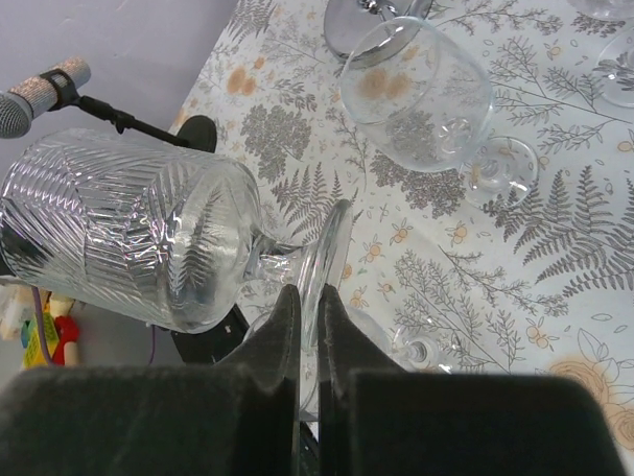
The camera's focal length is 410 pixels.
hey which is further back, pixel column 446, row 101 or pixel column 502, row 235
Answer:
pixel column 502, row 235
I want to know how far pixel column 142, row 31 is from the camera. Give it in centimeters. Leave out the unit.
Answer:
69.3
I'd like to know which is nearer the camera: pixel column 610, row 22 or pixel column 119, row 75.
Answer:
pixel column 610, row 22
How far back from the lens is pixel column 429, row 308? Give it in centimeters. Leave out the unit.
Answer:
38.9
